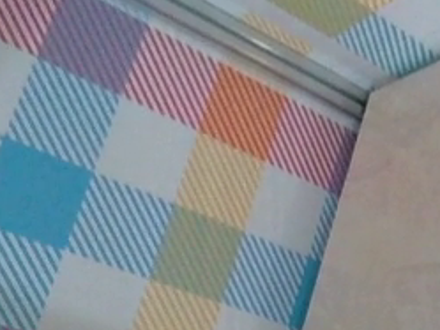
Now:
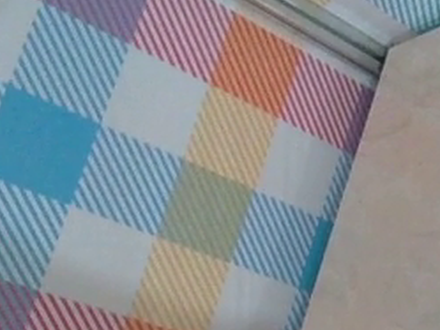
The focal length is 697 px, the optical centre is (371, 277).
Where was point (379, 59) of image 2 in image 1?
[360, 103]
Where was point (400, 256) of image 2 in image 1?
[385, 291]
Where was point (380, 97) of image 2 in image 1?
[363, 139]
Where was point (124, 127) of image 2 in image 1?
[116, 175]
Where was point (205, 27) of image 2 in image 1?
[194, 77]
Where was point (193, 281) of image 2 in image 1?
[185, 322]
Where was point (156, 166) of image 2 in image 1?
[148, 211]
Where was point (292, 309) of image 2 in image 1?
out of view
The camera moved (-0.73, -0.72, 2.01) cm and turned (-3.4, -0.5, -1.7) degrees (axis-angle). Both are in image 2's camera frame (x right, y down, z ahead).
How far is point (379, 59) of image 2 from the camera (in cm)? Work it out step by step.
Same point in image 1: (360, 103)
Lens distortion: small
Without the rotation = (360, 103) rotated by (3.4, 0.5, 1.7) degrees = (372, 58)
Shift in x = 372 - 379 = -7 px, too small to triangulate
Depth by eye ≈ 83.7 cm
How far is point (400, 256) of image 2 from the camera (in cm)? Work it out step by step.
Same point in image 1: (385, 291)
Lens distortion: small
Without the rotation = (385, 291) rotated by (3.4, 0.5, 1.7) degrees = (391, 250)
Shift in x = 391 - 400 = -9 px, too small to triangulate
Depth by eye ≈ 63.6 cm
